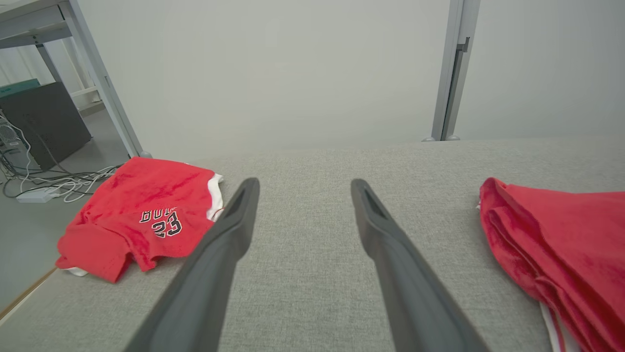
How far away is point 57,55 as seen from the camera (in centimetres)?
221.2

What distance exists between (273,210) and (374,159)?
0.19 m

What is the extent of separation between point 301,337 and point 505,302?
0.508 feet

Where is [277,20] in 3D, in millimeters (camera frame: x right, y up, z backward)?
(-87, 381, -593)

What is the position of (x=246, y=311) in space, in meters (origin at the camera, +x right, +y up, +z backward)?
(-0.054, -0.115, -0.194)

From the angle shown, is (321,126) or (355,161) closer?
(355,161)

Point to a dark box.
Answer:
(39,122)

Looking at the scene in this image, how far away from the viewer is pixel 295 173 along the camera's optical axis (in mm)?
370

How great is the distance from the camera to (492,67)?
23.46 inches

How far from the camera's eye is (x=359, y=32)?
58.8 centimetres

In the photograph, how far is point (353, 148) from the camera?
0.44 meters

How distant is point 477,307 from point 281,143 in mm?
670

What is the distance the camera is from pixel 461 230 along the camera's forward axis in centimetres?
23.1

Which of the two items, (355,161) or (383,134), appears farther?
(383,134)

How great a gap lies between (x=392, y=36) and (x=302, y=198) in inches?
20.02

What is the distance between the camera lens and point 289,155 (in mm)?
438

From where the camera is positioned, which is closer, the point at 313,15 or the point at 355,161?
the point at 355,161

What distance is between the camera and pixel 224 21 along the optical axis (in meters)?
0.61
